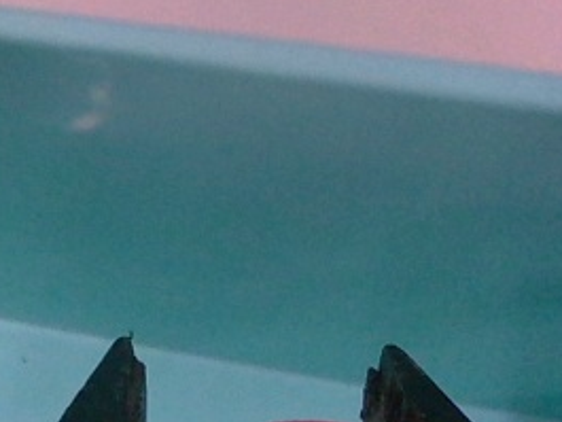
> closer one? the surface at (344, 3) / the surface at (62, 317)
the surface at (62, 317)
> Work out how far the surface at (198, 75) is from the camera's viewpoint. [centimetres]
9 centimetres
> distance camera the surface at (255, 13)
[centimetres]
22 centimetres
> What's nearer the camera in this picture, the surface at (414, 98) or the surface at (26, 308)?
the surface at (414, 98)
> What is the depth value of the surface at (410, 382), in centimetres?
9 centimetres
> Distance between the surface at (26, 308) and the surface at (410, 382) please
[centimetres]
10 centimetres
